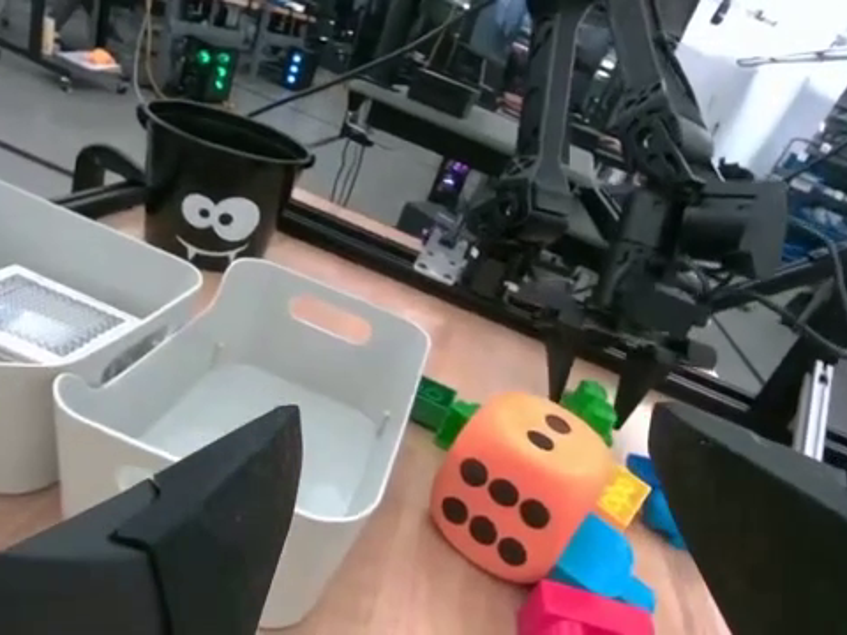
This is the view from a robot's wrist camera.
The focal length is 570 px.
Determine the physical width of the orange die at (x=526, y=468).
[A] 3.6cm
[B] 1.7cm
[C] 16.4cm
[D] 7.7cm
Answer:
D
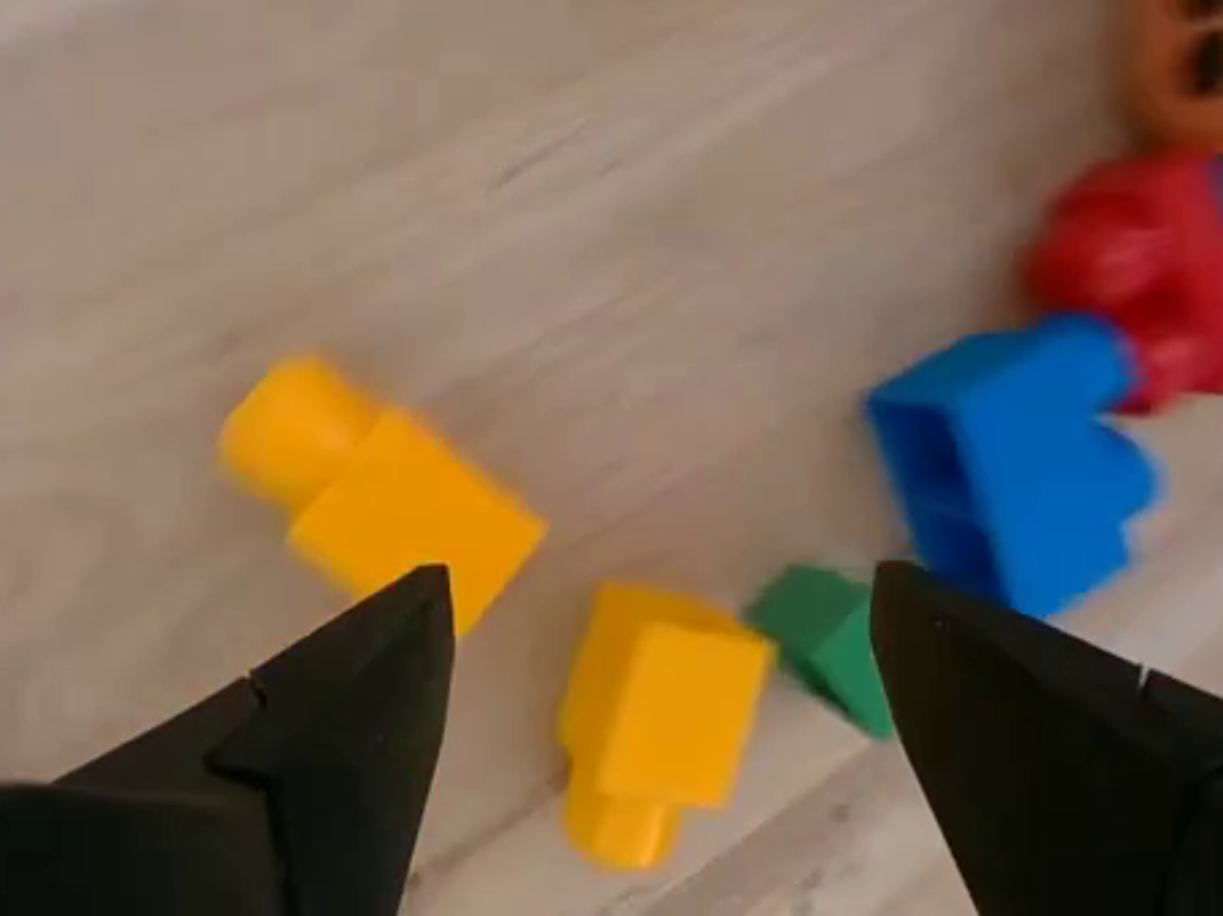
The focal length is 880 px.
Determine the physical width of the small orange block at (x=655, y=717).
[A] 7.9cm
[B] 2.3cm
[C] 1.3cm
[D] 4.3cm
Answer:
D
